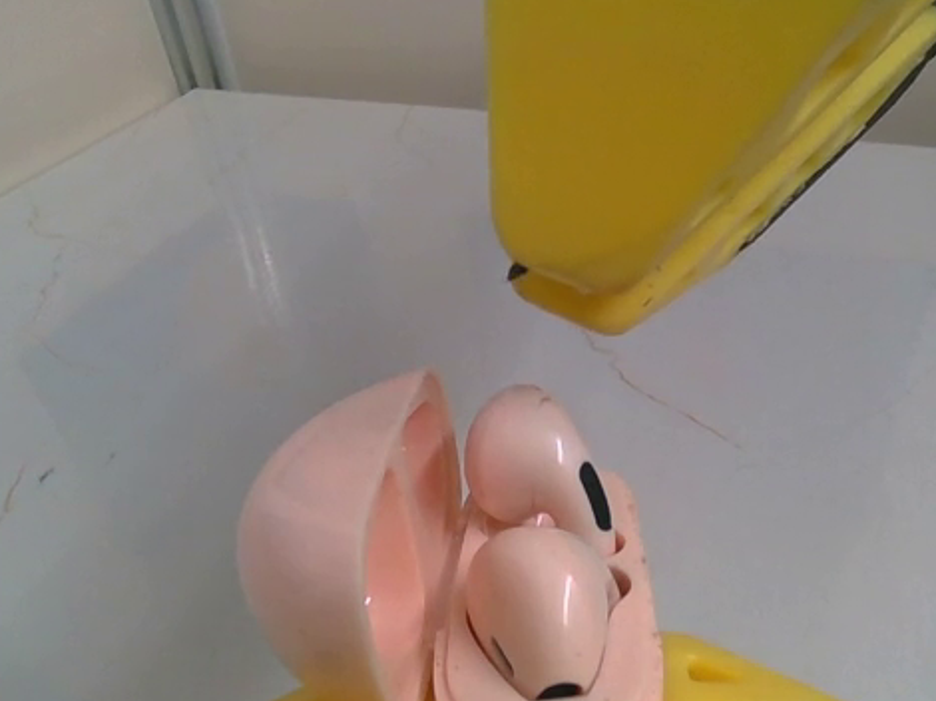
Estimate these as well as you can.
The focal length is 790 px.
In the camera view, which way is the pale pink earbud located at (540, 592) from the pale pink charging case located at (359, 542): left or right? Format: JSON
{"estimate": "right"}
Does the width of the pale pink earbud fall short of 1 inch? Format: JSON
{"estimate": true}
